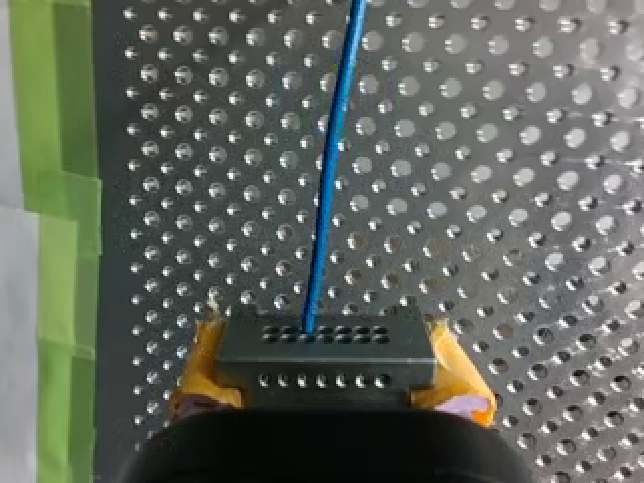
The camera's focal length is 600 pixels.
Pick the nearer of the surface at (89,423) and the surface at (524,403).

The surface at (524,403).

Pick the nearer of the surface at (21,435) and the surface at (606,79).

The surface at (606,79).

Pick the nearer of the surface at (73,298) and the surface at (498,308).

The surface at (498,308).

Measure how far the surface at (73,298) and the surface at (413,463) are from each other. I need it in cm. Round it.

34 cm.

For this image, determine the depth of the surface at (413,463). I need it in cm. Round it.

7 cm.

